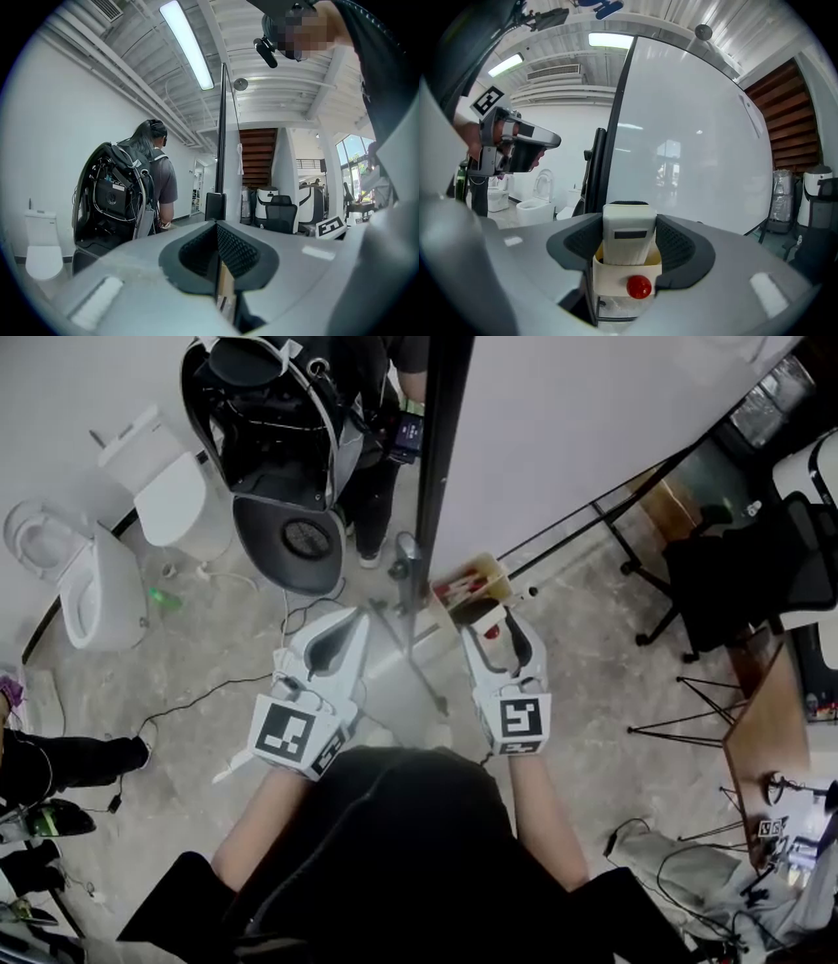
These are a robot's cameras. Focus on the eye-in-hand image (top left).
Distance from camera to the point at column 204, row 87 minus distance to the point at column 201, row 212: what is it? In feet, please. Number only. -7.9
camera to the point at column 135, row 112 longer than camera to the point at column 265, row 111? no
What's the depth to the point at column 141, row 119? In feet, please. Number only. 5.3
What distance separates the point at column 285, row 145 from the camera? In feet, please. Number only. 6.4
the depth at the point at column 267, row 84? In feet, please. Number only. 4.1
